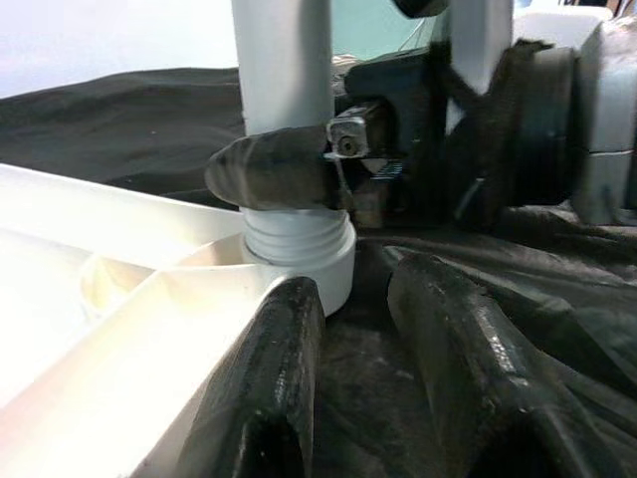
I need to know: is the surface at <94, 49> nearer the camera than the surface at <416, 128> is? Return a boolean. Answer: False
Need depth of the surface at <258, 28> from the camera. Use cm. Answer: 11.5cm.
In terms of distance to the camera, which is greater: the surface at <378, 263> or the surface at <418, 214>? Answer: The surface at <378, 263>.
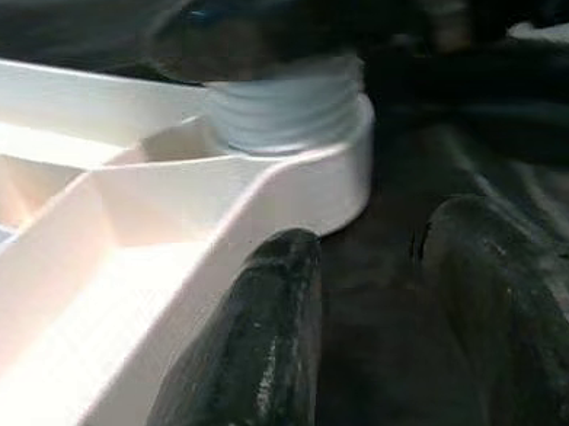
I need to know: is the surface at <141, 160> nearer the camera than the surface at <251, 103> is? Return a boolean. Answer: False
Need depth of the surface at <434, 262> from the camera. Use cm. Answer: 10.0cm.
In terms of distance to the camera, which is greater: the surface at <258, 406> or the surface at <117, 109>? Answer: The surface at <117, 109>.
